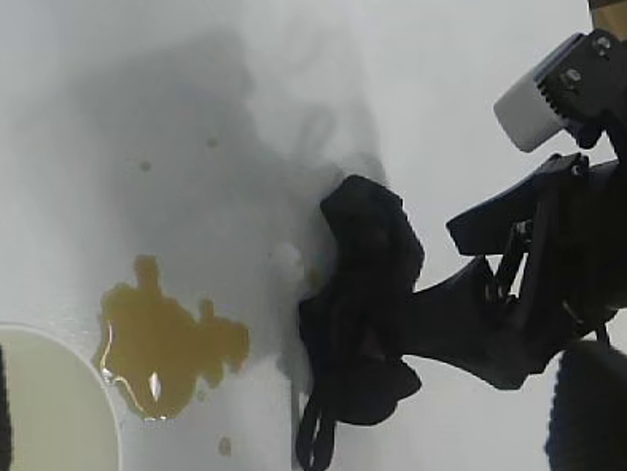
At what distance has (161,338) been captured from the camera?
0.329m

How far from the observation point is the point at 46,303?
0.957 feet

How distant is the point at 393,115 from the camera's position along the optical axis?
0.469 meters

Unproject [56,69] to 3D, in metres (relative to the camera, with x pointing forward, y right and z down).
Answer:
(0.304, -0.101, -0.066)

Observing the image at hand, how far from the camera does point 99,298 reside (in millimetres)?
309

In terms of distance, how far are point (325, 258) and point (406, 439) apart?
117 millimetres

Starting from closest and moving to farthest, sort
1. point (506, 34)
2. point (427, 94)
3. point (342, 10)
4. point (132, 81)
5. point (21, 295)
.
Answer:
point (21, 295)
point (132, 81)
point (342, 10)
point (427, 94)
point (506, 34)

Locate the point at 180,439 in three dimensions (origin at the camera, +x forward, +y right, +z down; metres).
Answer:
(0.332, -0.056, 0.085)

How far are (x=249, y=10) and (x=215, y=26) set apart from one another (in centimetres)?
2.6

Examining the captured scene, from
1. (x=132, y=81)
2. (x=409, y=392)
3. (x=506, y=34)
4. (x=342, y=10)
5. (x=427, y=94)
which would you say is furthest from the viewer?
(x=506, y=34)

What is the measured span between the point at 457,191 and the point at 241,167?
19.0 cm

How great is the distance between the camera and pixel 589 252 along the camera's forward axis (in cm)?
29.9

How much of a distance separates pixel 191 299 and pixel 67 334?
62 mm

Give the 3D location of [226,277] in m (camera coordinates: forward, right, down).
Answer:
(0.359, -0.040, 0.019)

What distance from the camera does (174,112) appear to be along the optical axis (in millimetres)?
345

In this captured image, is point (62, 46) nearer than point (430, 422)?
Yes

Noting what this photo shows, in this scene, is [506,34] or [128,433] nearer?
[128,433]

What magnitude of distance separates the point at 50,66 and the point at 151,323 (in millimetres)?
112

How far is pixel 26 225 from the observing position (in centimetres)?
28.8

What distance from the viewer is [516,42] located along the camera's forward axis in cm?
59.3

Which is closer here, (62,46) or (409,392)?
(62,46)

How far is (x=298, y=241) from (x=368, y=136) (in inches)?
3.48

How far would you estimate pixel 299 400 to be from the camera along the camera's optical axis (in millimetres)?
386
